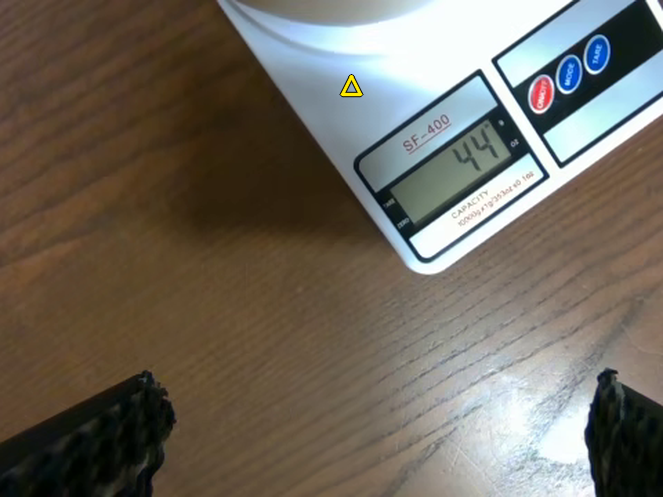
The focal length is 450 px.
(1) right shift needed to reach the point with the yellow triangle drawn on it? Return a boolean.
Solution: False
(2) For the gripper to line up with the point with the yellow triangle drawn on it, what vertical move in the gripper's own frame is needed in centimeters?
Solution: 5.1 centimeters up
